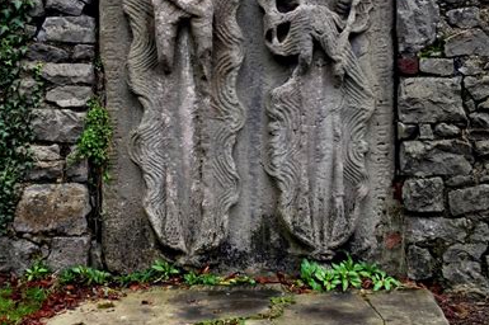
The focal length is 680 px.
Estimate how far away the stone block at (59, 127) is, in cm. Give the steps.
Endpoints: (33, 124), (83, 124)
Actual size ≈ 34.6 cm
Size in pixels = 83 - 33 = 50 px
Depth = focal length × actual size / size in pixels = 680 × 34.6 / 50 = 470.6 cm
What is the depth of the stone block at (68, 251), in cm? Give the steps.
Endpoints: (47, 255), (89, 255)
Actual size ≈ 29.0 cm
Size in pixels = 89 - 47 = 42 px
Depth = focal length × actual size / size in pixels = 680 × 29.0 / 42 = 469.5 cm
